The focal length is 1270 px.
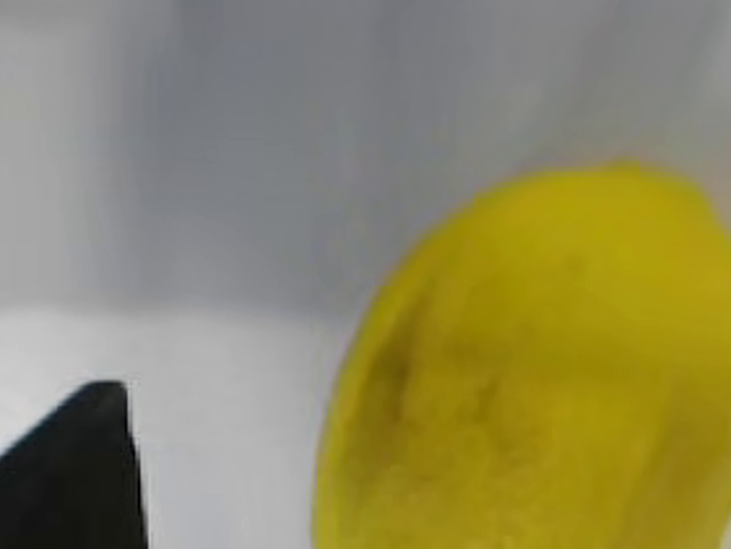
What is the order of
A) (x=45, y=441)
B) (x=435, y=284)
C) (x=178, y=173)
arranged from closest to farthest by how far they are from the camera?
1. (x=45, y=441)
2. (x=435, y=284)
3. (x=178, y=173)

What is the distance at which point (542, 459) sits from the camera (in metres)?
0.13

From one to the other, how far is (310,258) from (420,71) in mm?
33

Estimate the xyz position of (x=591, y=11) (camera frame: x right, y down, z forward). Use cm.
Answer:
(2.9, -3.3, 15.8)

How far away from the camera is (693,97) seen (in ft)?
0.50

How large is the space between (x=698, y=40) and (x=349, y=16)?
0.163 feet

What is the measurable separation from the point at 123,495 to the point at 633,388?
51 millimetres

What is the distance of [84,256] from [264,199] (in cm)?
3.6

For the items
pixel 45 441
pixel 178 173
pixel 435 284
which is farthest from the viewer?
pixel 178 173

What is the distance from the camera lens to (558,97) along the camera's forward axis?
16.2cm

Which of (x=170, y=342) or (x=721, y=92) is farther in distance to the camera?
(x=170, y=342)

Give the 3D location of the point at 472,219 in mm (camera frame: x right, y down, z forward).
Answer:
(12, -6, 147)

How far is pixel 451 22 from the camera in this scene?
16.8 cm

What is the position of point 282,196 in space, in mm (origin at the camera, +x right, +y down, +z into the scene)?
(-12, -11, 187)

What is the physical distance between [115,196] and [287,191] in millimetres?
32

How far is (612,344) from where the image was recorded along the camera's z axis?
0.431 ft

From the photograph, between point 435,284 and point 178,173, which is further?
point 178,173

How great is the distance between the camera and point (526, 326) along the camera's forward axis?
0.14 m

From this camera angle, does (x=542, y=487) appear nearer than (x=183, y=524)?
Yes

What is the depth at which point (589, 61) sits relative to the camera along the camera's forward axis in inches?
6.26

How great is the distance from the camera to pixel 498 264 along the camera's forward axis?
13.9cm

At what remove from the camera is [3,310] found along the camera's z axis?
21.9cm

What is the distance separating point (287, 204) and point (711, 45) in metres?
0.07
